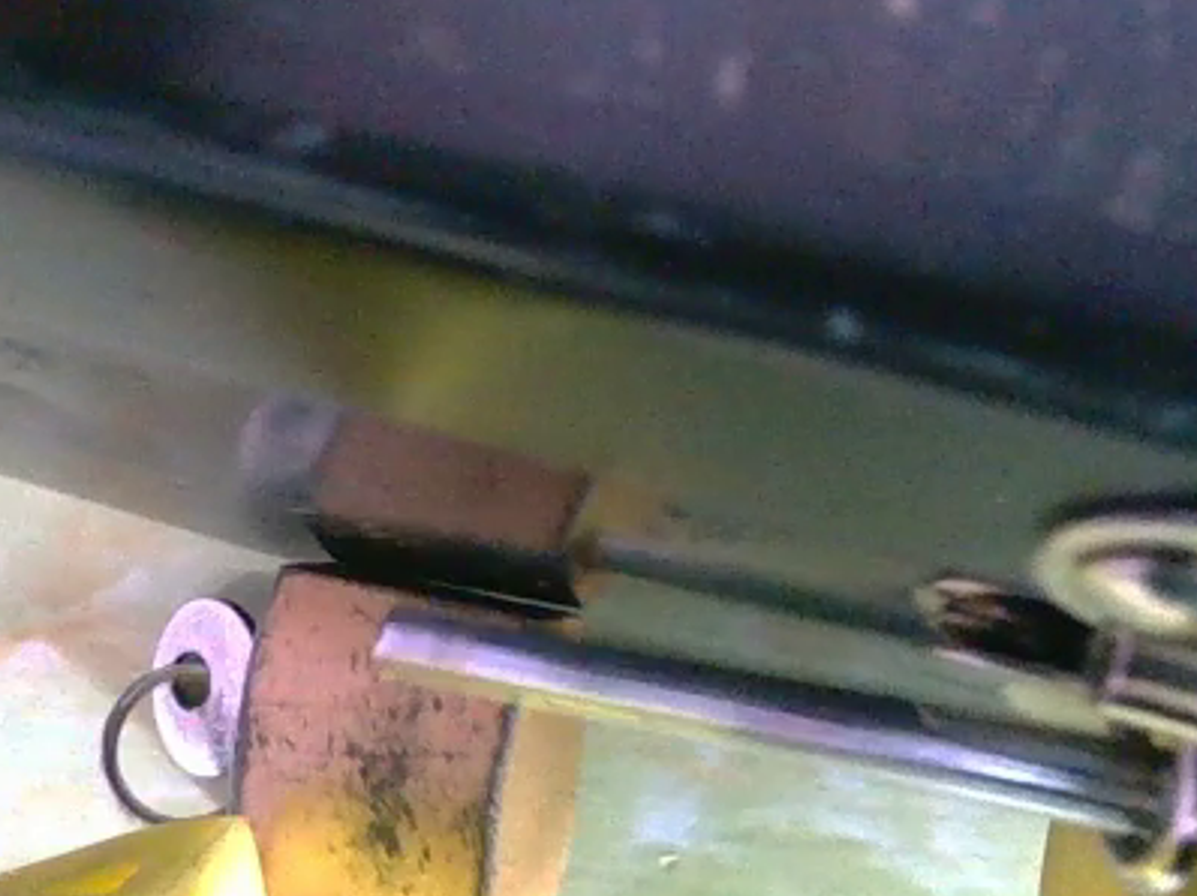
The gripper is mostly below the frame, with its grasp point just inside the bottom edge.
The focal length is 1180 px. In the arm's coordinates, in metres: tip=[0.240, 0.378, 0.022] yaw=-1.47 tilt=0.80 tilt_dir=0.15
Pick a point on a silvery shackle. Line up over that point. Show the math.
Silvery shackle: at (804, 720)
Where the gripper would land: (659, 865)
Error right in the picture ≈ 0.011 m
Error up in the picture ≈ 0.008 m
Picture right, in the arm's axes = (cos(yaw), sin(yaw)) = (cos(-1.47), sin(-1.47)) = (0.101, -0.995)
Picture up, in the arm's axes = (-sin(yaw), cos(yaw)) = (0.995, 0.101)
Move = error right × picture right + error up × picture up = 0.011 × (0.101, -0.995) + 0.008 × (0.995, 0.101) = (0.009, -0.010) m
Target = tip + move = (0.240, 0.378) + (0.009, -0.010) = (0.249, 0.368) m
Length of the move = √(0.009² + (-0.010)²) = 0.013 m
Lined up to begin with (within 0.02 m)? 0.013 < 0.02, so yes
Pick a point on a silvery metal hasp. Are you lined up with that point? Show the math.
Silvery metal hasp: at (1180, 678)
Where the gripper would land: (659, 865)
Error right in the picture ≈ 0.026 m
Error up in the picture ≈ 0.007 m
Picture right, in the arm's axes = (cos(yaw), sin(yaw)) = (cos(-1.47), sin(-1.47)) = (0.101, -0.995)
Picture up, in the arm's axes = (-sin(yaw), cos(yaw)) = (0.995, 0.101)
Move = error right × picture right + error up × picture up = 0.026 × (0.101, -0.995) + 0.007 × (0.995, 0.101) = (0.010, -0.025) m
Target = tip + move = (0.240, 0.378) + (0.010, -0.025) = (0.250, 0.353) m
Length of the move = √(0.010² + (-0.025)²) = 0.027 m
Lined up (within 0.02 m)? 0.027 ≥ 0.02, so no
